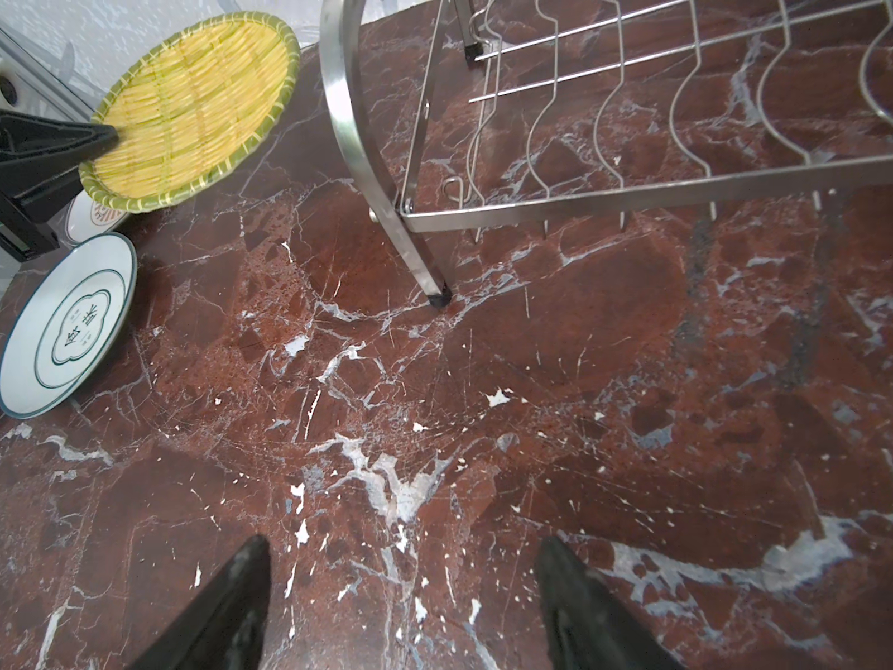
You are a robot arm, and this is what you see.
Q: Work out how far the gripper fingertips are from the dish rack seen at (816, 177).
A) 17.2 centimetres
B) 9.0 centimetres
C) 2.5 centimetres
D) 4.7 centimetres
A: A
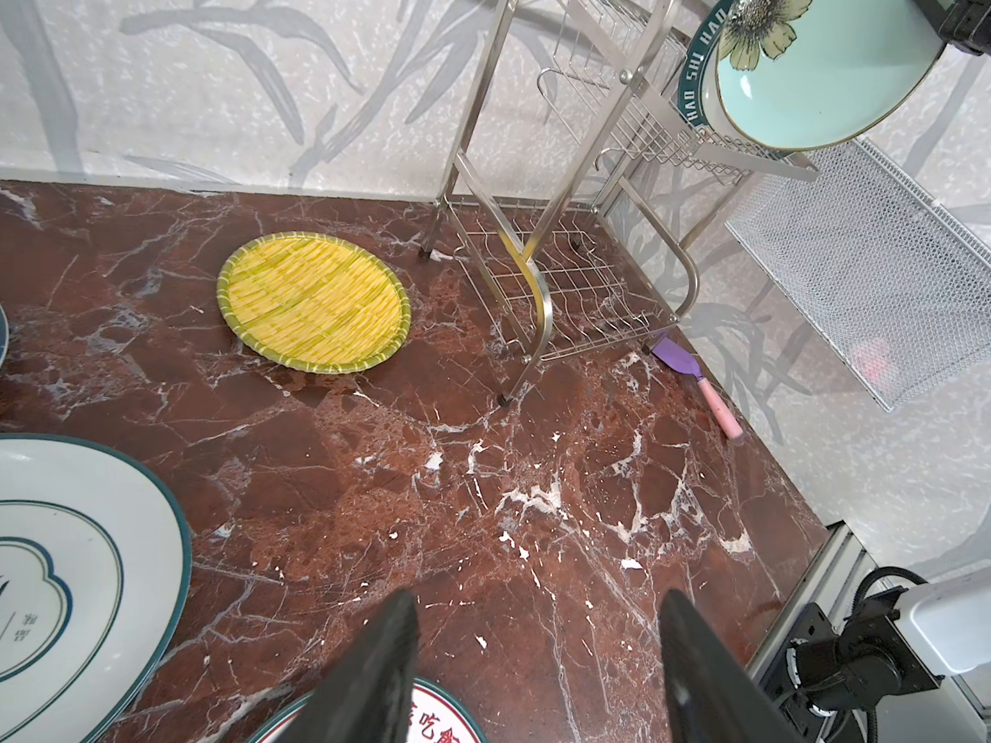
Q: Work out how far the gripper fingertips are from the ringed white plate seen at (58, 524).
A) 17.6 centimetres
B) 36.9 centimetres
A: B
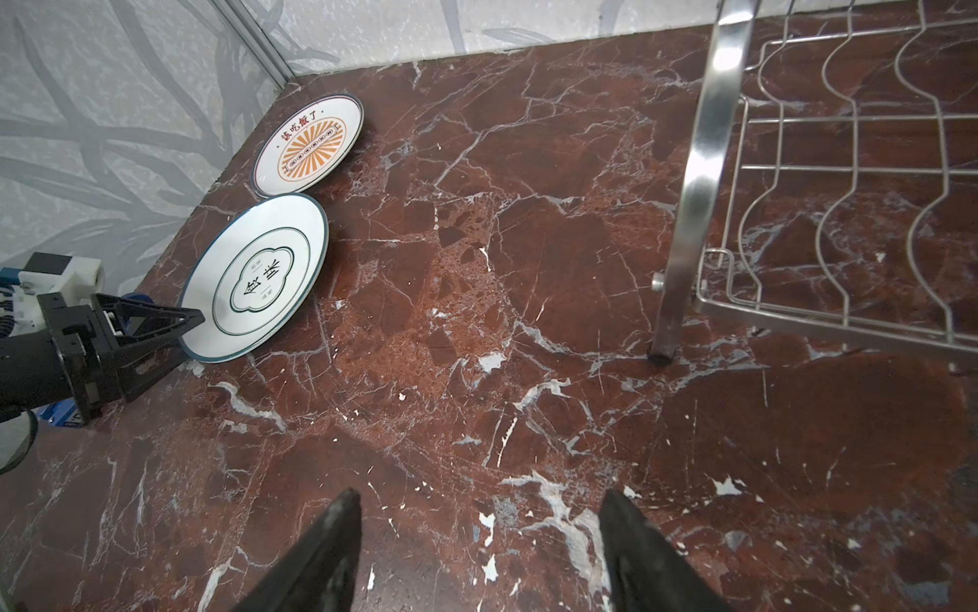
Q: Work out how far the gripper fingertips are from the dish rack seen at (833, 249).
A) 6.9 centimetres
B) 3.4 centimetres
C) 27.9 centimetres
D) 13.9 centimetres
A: C
